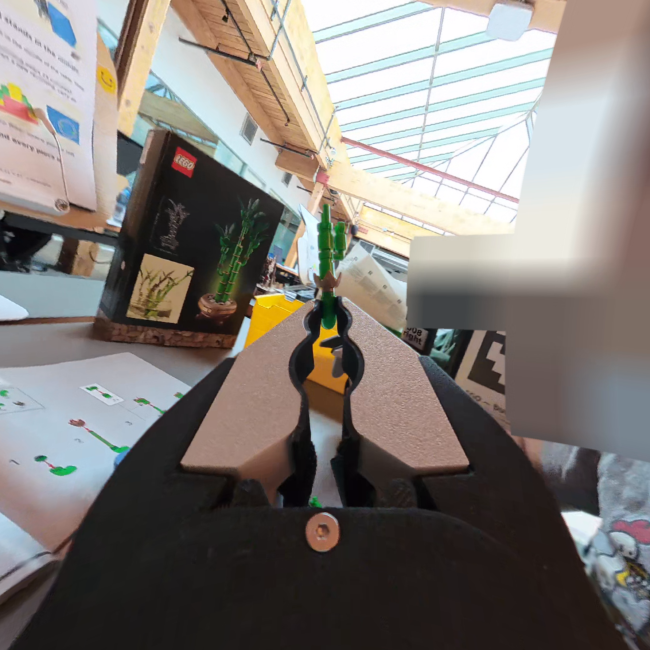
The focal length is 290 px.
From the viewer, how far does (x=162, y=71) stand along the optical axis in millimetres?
3977

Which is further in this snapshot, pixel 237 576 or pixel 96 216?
pixel 96 216

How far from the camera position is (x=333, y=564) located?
0.046m

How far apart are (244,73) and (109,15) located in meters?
2.181

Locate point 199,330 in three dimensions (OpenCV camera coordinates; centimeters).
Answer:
(-19.2, 0.9, 45.7)

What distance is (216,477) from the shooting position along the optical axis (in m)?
0.063

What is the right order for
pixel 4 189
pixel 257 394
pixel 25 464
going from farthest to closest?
pixel 4 189 → pixel 25 464 → pixel 257 394

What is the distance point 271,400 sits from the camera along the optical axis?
0.080 meters

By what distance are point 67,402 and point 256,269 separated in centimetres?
30.8

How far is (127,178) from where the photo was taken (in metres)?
1.700

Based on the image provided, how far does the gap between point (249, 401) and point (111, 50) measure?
5.126 meters

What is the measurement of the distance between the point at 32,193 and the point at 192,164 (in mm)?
157

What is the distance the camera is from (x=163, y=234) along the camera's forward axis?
373 mm

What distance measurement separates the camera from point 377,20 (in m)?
4.324

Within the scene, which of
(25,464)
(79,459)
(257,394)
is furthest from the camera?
(79,459)

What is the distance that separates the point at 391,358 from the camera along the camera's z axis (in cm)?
9.4

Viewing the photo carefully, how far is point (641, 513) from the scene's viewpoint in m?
0.239

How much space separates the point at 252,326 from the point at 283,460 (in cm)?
46.3

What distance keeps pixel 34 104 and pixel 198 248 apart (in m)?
0.194

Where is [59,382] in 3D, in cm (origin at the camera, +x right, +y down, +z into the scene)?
(-23.6, 5.2, 26.7)

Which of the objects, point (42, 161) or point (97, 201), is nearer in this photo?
point (42, 161)

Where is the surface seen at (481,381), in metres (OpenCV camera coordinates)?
(0.328, 0.120, 0.608)

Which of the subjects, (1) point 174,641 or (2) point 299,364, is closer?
(1) point 174,641
